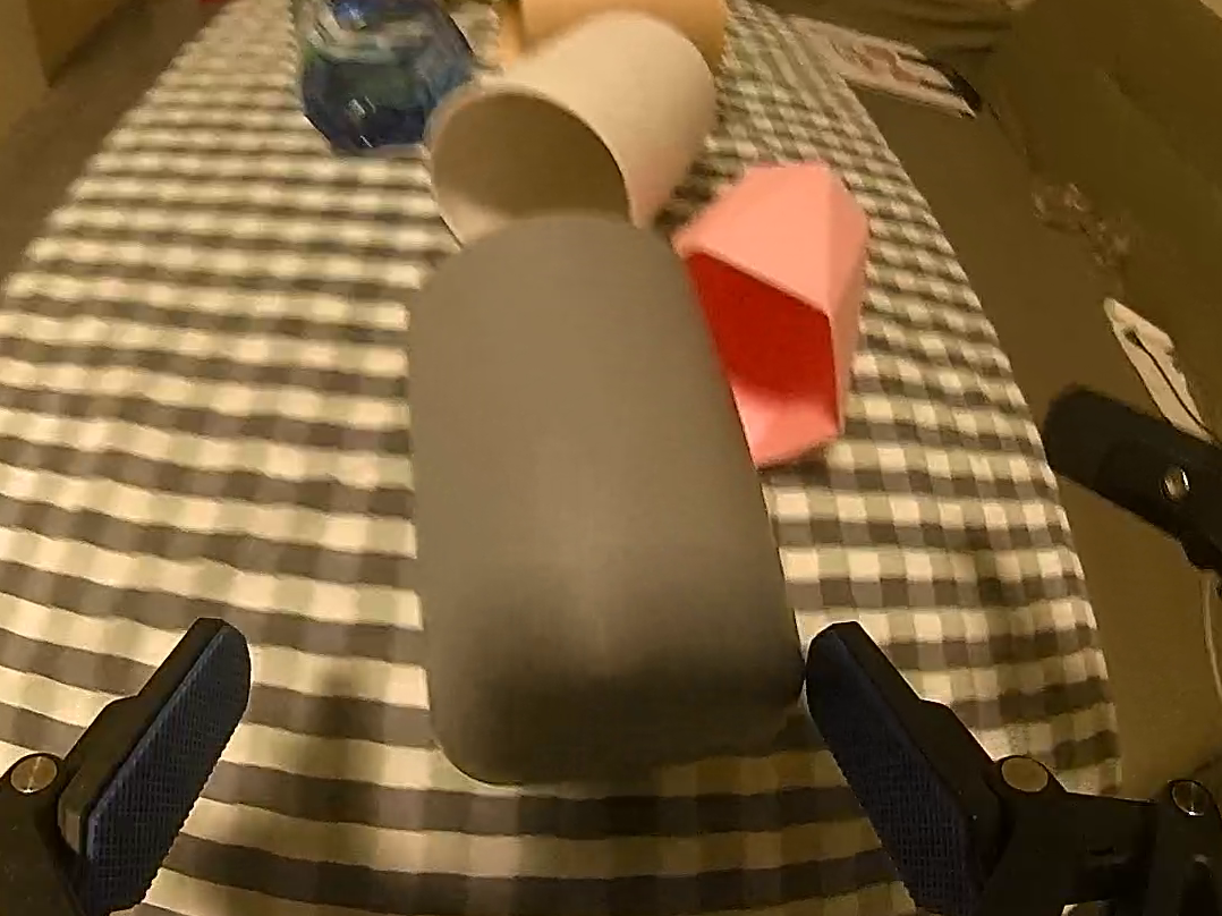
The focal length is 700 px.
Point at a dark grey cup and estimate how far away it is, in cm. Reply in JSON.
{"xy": [610, 625], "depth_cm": 9.3}
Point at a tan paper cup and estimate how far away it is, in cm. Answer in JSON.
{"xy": [592, 124], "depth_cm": 17.3}
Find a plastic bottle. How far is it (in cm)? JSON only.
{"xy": [383, 51], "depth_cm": 22.6}
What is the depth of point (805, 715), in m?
0.15
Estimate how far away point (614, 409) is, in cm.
10.9
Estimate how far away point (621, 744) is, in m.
0.10
